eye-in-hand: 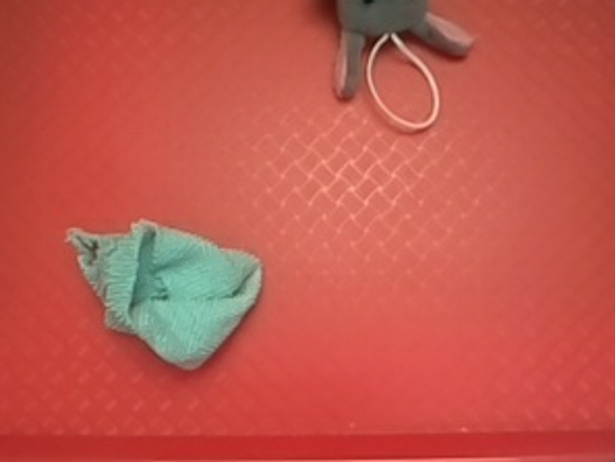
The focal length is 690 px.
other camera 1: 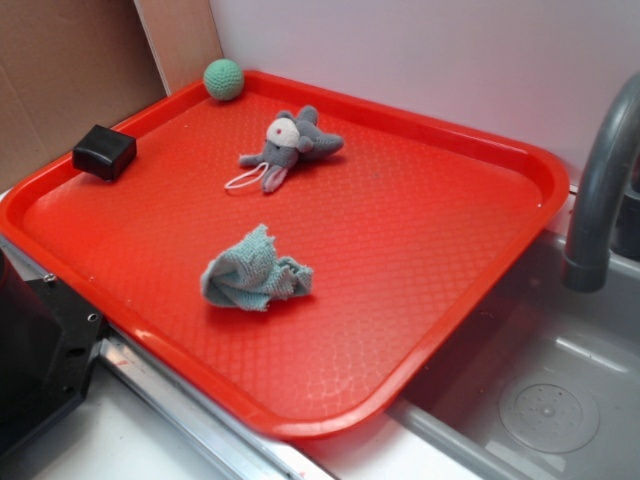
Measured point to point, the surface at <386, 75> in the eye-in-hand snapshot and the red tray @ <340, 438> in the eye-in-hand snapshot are 16.0 centimeters apart.
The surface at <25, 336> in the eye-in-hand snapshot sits 29.5 centimeters from the camera.
